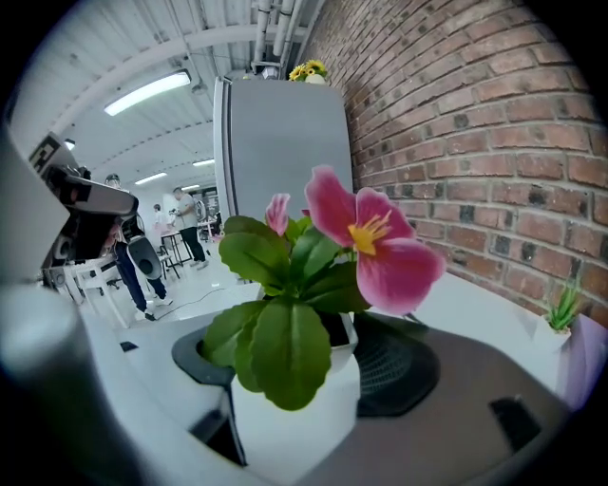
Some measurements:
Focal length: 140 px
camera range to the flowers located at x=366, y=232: 68 millimetres.
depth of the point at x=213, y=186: 4024 millimetres.
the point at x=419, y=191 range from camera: 369 millimetres.
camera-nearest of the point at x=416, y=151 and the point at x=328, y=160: The point at x=416, y=151.
